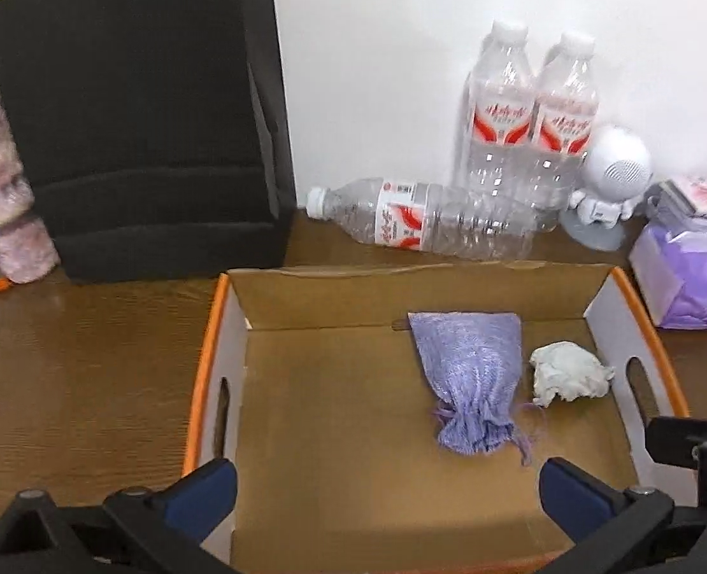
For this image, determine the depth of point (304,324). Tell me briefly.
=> About 40.9 cm.
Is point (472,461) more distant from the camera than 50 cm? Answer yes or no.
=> no
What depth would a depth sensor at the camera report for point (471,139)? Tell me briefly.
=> Point (471,139) sits about 44.1 cm away.
